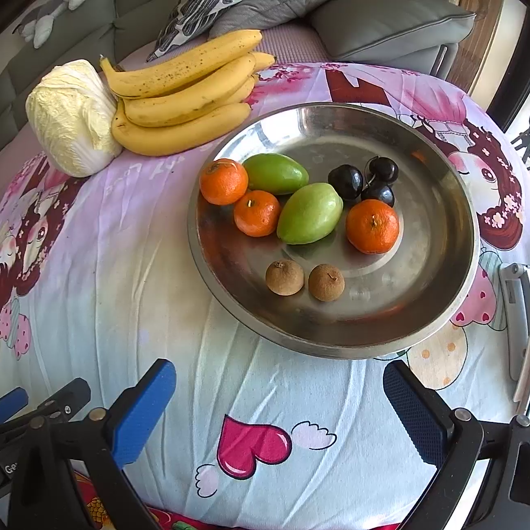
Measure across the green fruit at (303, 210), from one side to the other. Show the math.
True size ≈ 3.9 cm
Edges: (292, 194), (324, 237)
Apparent size = sqrt((324 - 292)^2 + (237 - 194)^2) = 54 px
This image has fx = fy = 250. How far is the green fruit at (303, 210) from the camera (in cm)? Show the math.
Depth = focal length * true size / apparent size = 250 * 3.9 / 54 = 18.1 cm
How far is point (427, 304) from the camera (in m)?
0.159
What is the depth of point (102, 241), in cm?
22.2
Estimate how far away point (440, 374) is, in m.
0.152
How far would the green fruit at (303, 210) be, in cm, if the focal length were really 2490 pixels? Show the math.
Depth = focal length * true size / apparent size = 2490 * 3.9 / 54 = 179.8 cm
